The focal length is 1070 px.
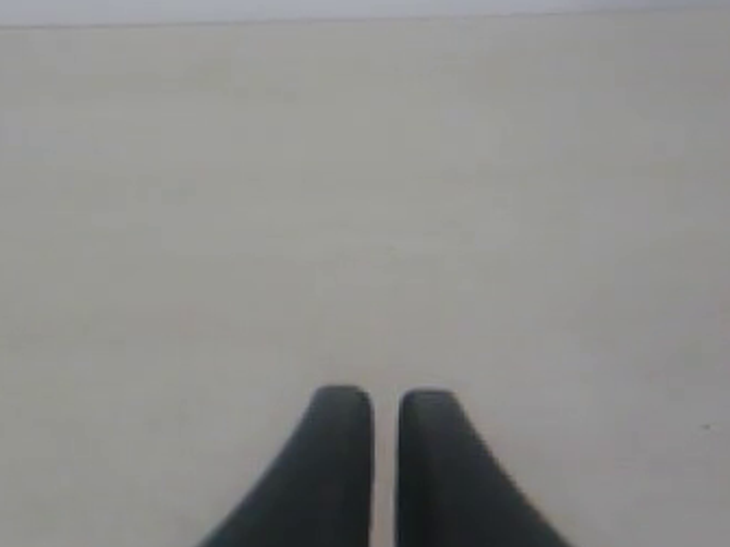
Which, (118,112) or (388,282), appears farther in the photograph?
(118,112)

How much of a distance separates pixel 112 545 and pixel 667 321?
0.220m

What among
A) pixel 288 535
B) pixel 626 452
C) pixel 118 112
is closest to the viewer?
pixel 288 535

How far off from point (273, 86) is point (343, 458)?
506 millimetres

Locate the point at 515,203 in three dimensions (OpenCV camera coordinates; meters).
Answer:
(0.069, -0.032, 0.487)

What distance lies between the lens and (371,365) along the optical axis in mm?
404

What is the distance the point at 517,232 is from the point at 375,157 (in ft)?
0.298

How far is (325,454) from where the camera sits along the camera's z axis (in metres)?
0.100

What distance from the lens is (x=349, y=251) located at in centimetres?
46.2

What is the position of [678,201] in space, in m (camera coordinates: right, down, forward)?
(0.144, -0.033, 0.486)

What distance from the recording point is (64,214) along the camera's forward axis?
0.492 metres

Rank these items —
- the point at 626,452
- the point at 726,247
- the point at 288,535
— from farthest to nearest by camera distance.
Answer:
the point at 726,247 → the point at 626,452 → the point at 288,535

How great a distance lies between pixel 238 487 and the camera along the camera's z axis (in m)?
0.359

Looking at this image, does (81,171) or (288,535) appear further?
(81,171)

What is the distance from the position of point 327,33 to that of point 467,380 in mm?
312

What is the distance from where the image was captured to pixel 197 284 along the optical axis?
44.6cm

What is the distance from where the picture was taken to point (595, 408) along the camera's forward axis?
0.381 metres

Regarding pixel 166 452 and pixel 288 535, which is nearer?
pixel 288 535

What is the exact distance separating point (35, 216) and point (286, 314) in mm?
139

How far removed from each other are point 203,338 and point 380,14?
0.297m

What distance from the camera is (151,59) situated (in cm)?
61.6

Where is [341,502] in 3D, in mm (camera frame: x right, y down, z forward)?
(-2, 19, 90)

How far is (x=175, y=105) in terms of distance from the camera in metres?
0.572
